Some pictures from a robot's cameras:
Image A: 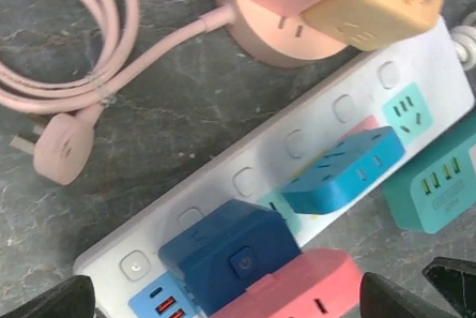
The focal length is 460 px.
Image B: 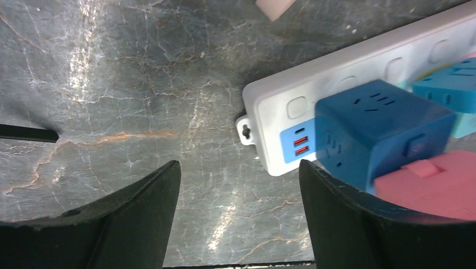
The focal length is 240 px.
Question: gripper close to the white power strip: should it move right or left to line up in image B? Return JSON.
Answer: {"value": "right"}

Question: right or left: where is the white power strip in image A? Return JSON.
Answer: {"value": "right"}

